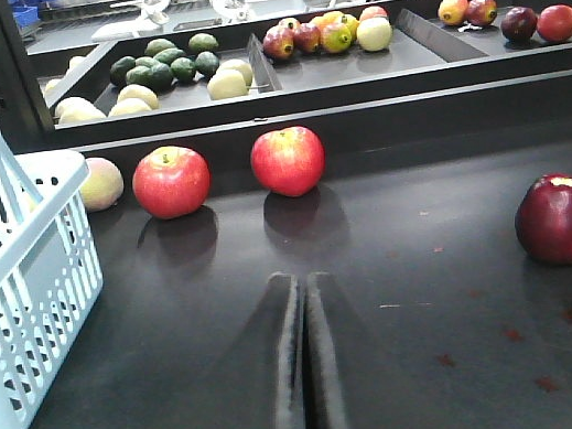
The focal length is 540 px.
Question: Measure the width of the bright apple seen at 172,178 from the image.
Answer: Approx. 9.8 centimetres.

